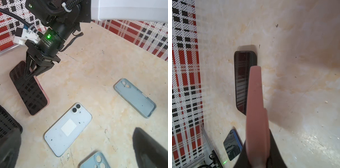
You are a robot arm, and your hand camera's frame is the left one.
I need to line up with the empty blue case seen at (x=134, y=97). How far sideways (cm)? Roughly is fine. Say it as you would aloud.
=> right: twenty-two centimetres
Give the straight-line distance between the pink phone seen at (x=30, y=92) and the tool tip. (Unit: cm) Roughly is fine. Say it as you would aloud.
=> thirty-two centimetres
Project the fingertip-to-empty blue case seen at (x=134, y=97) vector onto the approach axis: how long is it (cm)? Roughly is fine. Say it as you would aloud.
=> twenty-eight centimetres
